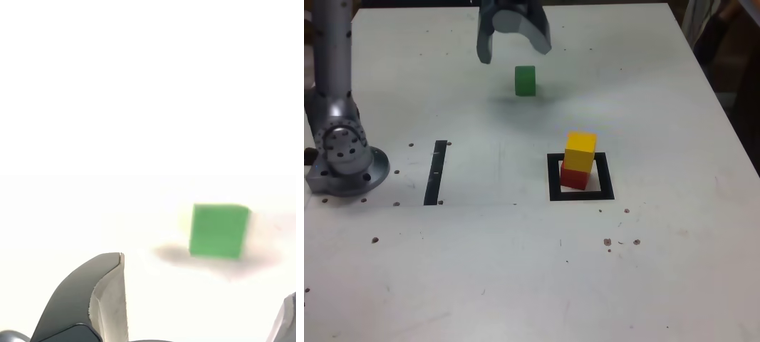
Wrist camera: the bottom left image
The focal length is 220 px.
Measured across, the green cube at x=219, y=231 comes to 5cm.
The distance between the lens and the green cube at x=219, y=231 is 21cm.
